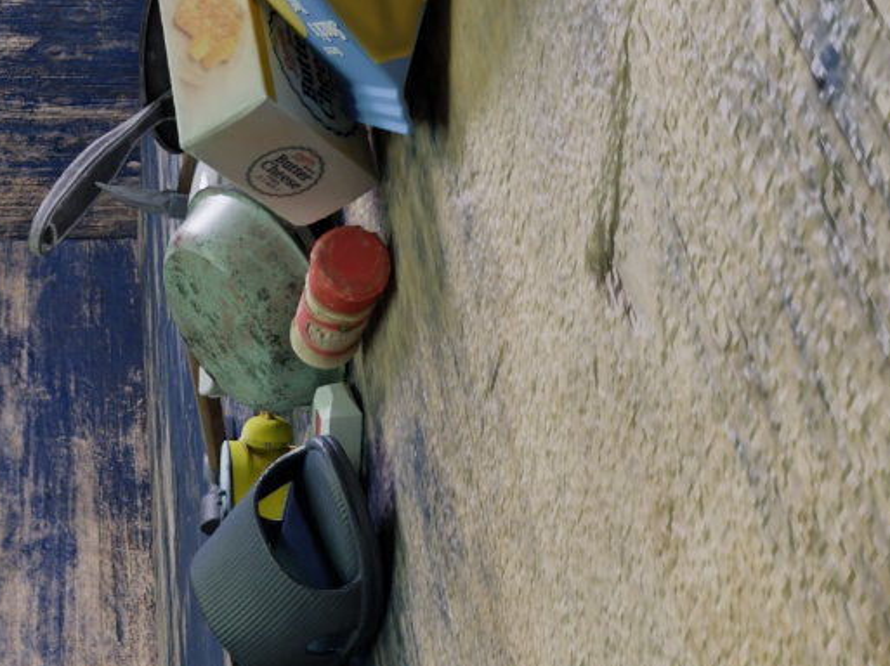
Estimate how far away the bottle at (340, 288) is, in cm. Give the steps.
Endpoints: (366, 228), (307, 365)
Real size ≈ 8.0 cm
Size in the image = √((366 - 307)² + (365 - 228)²) = 149 px
Focal length ≈ 1590 px
Depth = focal length × real size / size in the image = 1590 × 8.0 / 149 = 85.4 cm
